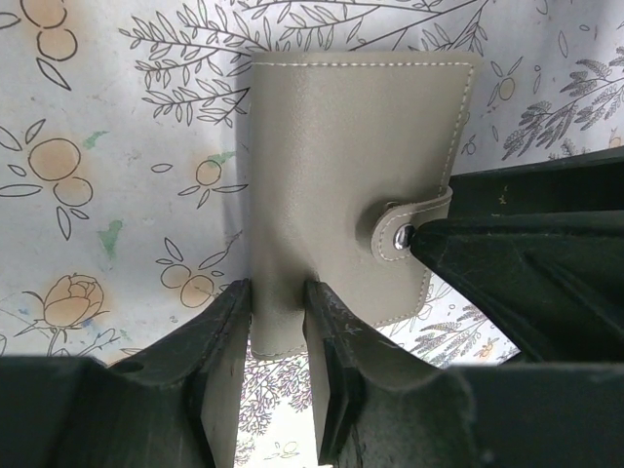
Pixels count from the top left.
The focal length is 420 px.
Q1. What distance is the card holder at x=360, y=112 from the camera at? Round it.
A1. 0.13 meters or so.

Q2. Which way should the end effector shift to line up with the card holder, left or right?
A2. Right, no doubt.

